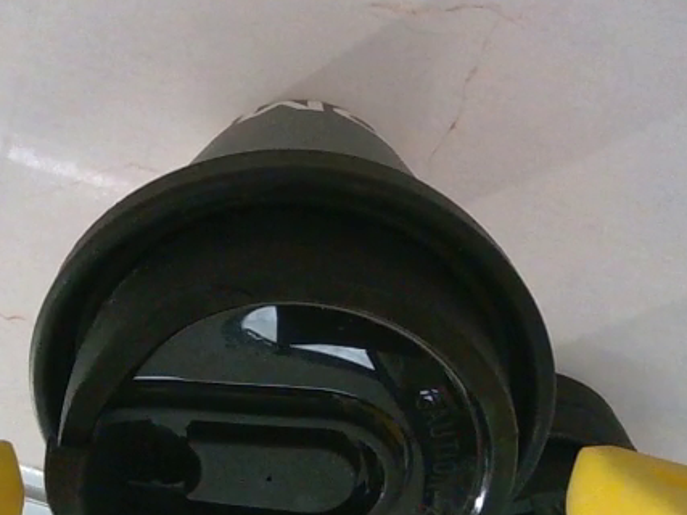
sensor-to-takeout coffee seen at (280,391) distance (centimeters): 9
